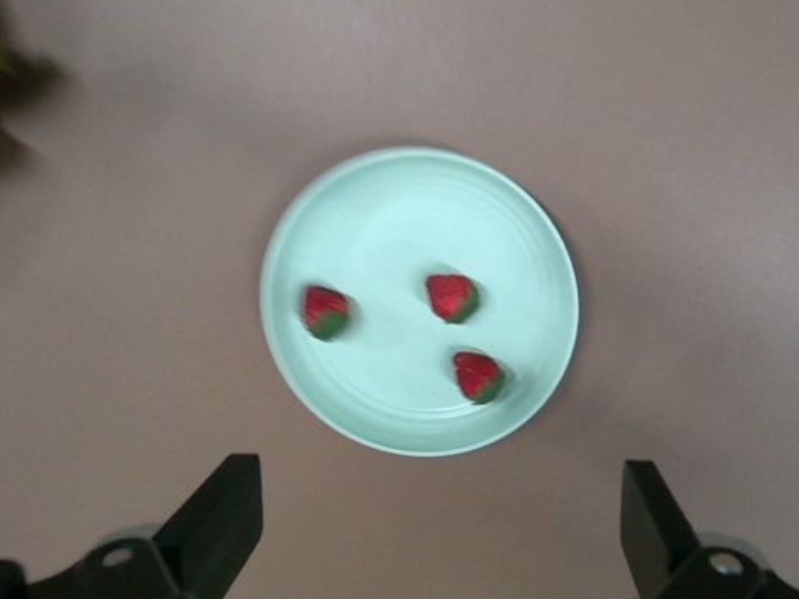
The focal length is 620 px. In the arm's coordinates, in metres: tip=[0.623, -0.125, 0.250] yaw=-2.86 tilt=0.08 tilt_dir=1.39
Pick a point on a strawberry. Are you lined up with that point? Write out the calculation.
Strawberry: at (478, 373)
Where the gripper would land: (478, 302)
Offset right in the picture ≈ -0.001 m
Offset up in the picture ≈ -0.046 m
Picture right, in the arm's axes = (cos(yaw), sin(yaw)) = (cos(-2.86), sin(-2.86)) = (-0.961, -0.278)
Picture up, in the arm's axes = (-sin(yaw), cos(yaw)) = (0.278, -0.961)
Move = offset right · picture right + offset up · picture up = -0.001 · (-0.961, -0.278) + (-0.046) · (0.278, -0.961) = (-0.012, 0.044) m
Goal = tip + move = (0.623, -0.125) + (-0.012, 0.044) = (0.611, -0.081) m
Distance to move = √((-0.012)² + 0.044²) = 0.046 m
Lined up (within 0.02 m)? 0.046 ≥ 0.02, so no
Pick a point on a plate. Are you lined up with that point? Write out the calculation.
Plate: at (393, 217)
Where the gripper would land: (478, 302)
Offset right in the picture ≈ -0.054 m
Offset up in the picture ≈ 0.054 m
Picture right, in the arm's axes = (cos(yaw), sin(yaw)) = (cos(-2.86), sin(-2.86)) = (-0.961, -0.278)
Picture up, in the arm's axes = (-sin(yaw), cos(yaw)) = (0.278, -0.961)
Move = offset right · picture right + offset up · picture up = -0.054 · (-0.961, -0.278) + 0.054 · (0.278, -0.961) = (0.067, -0.037) m
Goal = tip + move = (0.623, -0.125) + (0.067, -0.037) = (0.690, -0.162) m
Distance to move = √(0.067² + (-0.037)²) = 0.077 m
Lined up (within 0.02 m)? 0.077 ≥ 0.02, so no
